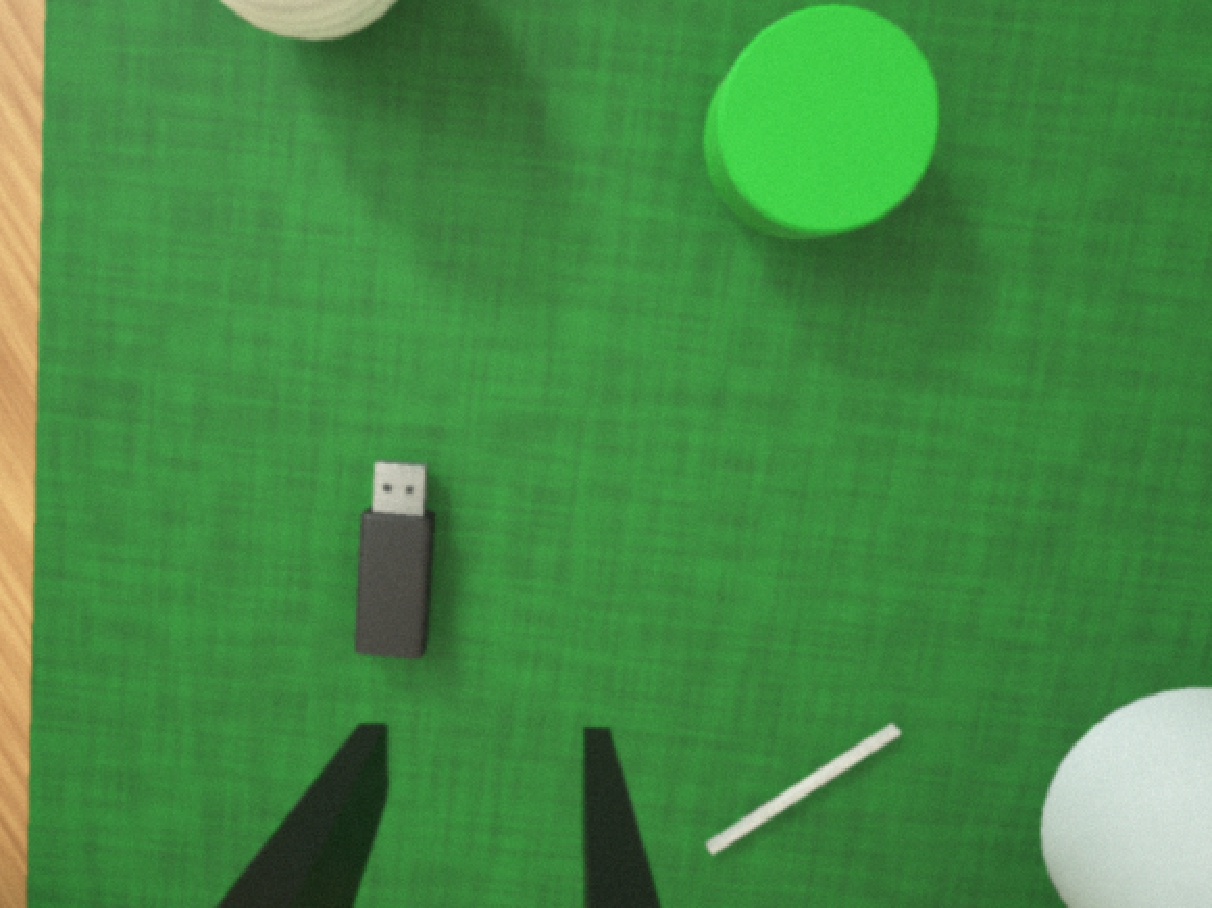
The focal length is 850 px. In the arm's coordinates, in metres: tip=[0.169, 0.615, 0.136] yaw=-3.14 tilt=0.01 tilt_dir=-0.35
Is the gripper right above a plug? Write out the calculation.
Plug: at (396, 563)
Where the gripper would land: (525, 566)
Error right in the image ~ -0.030 m
Error up in the image ~ 0.003 m
Image right, in the arm's axes = (cos(yaw), sin(yaw)) = (cos(-3.14), sin(-3.14)) = (-1.000, -0.002)
Image up, in the arm's axes = (-sin(yaw), cos(yaw)) = (0.002, -1.000)
Move = error right * image right + error up * image up = -0.030 * (-1.000, -0.002) + 0.003 * (0.002, -1.000) = (0.030, -0.003) m
Goal = tip + move = (0.169, 0.615) + (0.030, -0.003) = (0.199, 0.612) m
Distance to move = sqrt(0.030**2 + (-0.003)**2) = 0.030 m
Lined up (within 0.02 m)? 0.030 >= 0.02, so no
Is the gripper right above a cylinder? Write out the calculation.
Cylinder: at (823, 123)
Where the gripper would land: (525, 566)
Error right in the image ~ 0.060 m
Error up in the image ~ 0.102 m
Image right, in the arm's axes = (cos(yaw), sin(yaw)) = (cos(-3.14), sin(-3.14)) = (-1.000, -0.002)
Image up, in the arm's axes = (-sin(yaw), cos(yaw)) = (0.002, -1.000)
Move = error right * image right + error up * image up = 0.060 * (-1.000, -0.002) + 0.102 * (0.002, -1.000) = (-0.060, -0.102) m
Goal = tip + move = (0.169, 0.615) + (-0.060, -0.102) = (0.109, 0.513) m
Distance to move = sqrt((-0.060)**2 + (-0.102)**2) = 0.118 m
Lined up (within 0.02 m)? 0.118 >= 0.02, so no
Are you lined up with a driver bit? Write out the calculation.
Driver bit: at (802, 788)
Where the gripper would land: (525, 566)
Error right in the image ~ 0.070 m
Error up in the image ~ -0.055 m
Image right, in the arm's axes = (cos(yaw), sin(yaw)) = (cos(-3.14), sin(-3.14)) = (-1.000, -0.002)
Image up, in the arm's axes = (-sin(yaw), cos(yaw)) = (0.002, -1.000)
Move = error right * image right + error up * image up = 0.070 * (-1.000, -0.002) + (-0.055) * (0.002, -1.000) = (-0.070, 0.055) m
Goal = tip + move = (0.169, 0.615) + (-0.070, 0.055) = (0.099, 0.670) m
Distance to move = sqrt((-0.070)**2 + 0.055**2) = 0.089 m
Lined up (within 0.02 m)? 0.089 >= 0.02, so no
